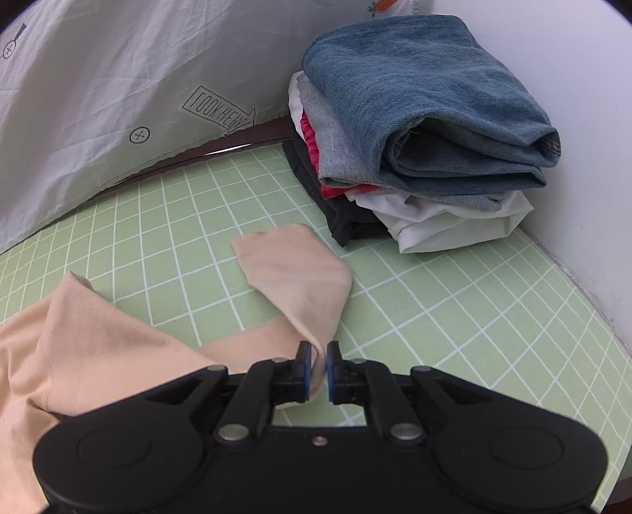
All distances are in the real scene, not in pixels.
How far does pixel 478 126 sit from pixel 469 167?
0.042 m

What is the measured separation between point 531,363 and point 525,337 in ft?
0.098

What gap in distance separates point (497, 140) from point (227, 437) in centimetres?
27.0

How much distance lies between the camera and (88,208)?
33.6 centimetres

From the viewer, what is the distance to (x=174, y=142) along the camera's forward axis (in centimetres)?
34.8

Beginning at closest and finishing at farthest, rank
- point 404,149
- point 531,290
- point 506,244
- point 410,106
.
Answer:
point 410,106 → point 404,149 → point 531,290 → point 506,244

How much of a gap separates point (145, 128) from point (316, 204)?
0.257m

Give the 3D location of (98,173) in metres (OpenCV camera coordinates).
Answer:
(-0.317, -0.142, 0.306)

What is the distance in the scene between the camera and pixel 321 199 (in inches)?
13.13

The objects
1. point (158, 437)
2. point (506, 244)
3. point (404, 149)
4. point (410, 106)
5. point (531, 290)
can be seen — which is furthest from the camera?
point (506, 244)

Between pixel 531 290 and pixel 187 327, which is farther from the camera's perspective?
pixel 531 290

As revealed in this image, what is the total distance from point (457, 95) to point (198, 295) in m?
0.293

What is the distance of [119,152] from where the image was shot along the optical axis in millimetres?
304

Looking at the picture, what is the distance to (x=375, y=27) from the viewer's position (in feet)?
0.876

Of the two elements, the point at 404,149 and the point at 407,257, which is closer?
the point at 404,149

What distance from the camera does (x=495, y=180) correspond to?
0.230 meters

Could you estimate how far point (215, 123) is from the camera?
0.370 metres

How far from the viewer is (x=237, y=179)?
387 millimetres

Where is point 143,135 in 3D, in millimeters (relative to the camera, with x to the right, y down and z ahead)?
(-241, -186, 308)

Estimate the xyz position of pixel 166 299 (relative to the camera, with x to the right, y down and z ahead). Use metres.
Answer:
(-0.147, 0.023, 0.247)

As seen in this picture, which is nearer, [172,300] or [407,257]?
[172,300]

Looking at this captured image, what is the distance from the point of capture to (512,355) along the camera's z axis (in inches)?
9.04

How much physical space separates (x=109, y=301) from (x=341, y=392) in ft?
0.871
